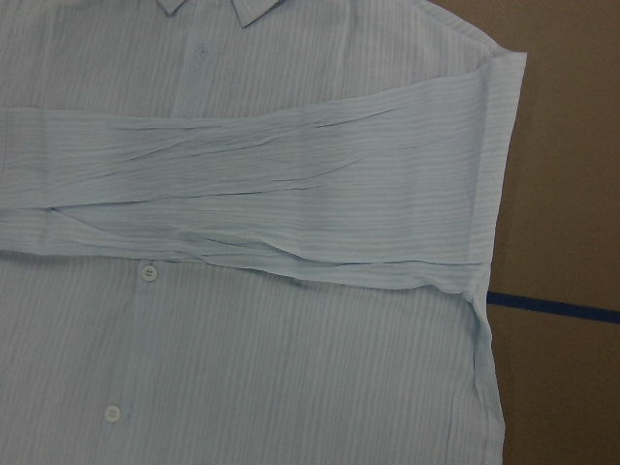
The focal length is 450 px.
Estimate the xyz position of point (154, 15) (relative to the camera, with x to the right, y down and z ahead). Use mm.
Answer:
(-134, -184, 383)

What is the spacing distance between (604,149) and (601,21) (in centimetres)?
11.4

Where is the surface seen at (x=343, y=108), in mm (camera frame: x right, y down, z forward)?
(27, -101, 370)

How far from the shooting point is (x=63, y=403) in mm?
342

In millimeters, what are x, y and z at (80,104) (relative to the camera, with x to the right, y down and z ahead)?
(-192, -106, 373)

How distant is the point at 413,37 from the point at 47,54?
1.017 feet

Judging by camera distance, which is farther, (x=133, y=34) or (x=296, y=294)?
(x=133, y=34)

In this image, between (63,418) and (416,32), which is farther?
(416,32)

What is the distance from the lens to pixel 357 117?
0.369m

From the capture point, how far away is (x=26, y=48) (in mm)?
379

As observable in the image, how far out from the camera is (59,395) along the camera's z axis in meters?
0.343

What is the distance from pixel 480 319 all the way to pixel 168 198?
0.860 ft

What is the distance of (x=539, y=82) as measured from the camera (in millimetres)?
375

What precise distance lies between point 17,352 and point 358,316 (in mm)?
267

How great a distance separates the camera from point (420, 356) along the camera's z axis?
1.138 feet

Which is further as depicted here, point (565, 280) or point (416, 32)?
point (416, 32)

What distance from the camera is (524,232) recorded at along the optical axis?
1.180ft

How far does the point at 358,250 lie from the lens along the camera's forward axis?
356 mm

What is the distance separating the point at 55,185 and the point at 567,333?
424 mm

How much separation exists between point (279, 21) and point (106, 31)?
0.486 ft

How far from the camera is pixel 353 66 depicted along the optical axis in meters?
0.378
